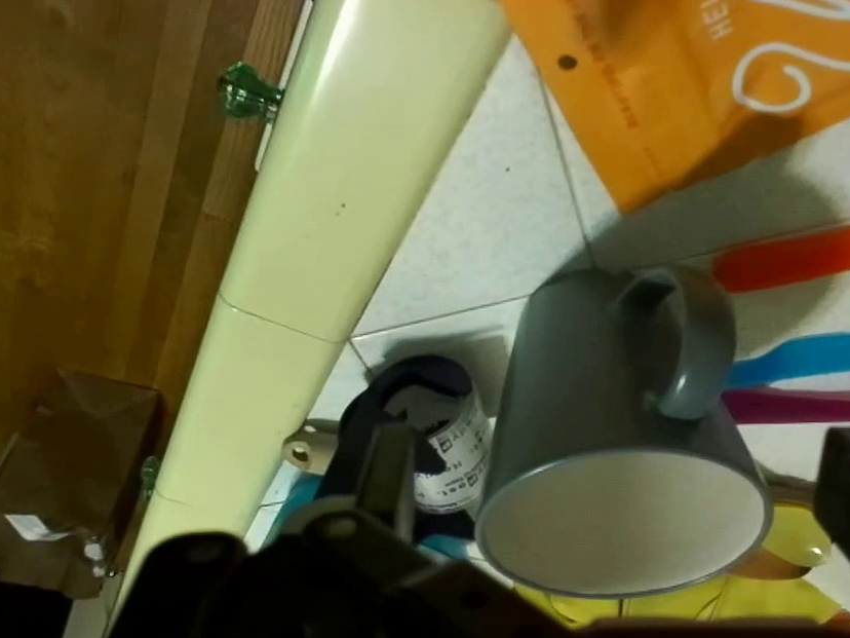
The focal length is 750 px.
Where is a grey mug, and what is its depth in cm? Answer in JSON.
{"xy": [567, 401], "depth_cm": 24.0}
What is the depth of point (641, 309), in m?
0.262
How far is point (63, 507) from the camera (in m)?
1.534
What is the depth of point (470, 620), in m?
0.087
